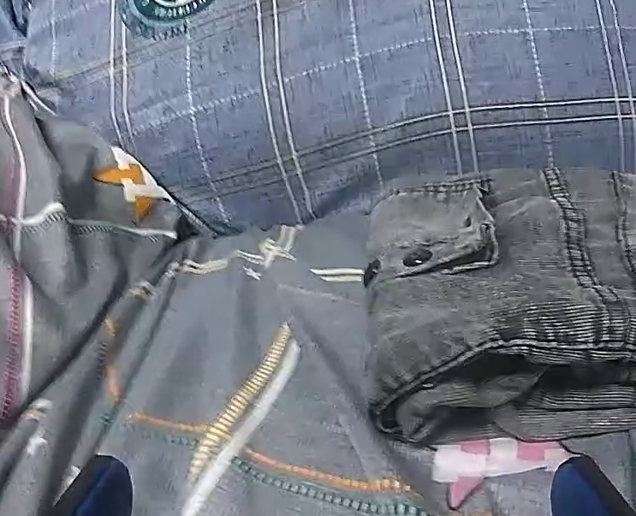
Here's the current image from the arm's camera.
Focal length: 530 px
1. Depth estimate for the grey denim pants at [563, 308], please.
Approximately 0.179 meters
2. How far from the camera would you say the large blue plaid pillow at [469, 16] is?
Approximately 0.413 meters
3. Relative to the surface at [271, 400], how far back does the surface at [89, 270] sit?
Approximately 0.124 meters
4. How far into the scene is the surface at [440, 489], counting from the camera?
Approximately 0.186 meters
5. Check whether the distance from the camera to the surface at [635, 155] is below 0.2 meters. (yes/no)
No
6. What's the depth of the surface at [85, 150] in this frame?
Approximately 0.457 meters
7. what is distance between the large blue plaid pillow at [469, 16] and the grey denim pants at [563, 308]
Approximately 0.331 meters
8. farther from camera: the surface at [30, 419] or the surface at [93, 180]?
The surface at [93, 180]
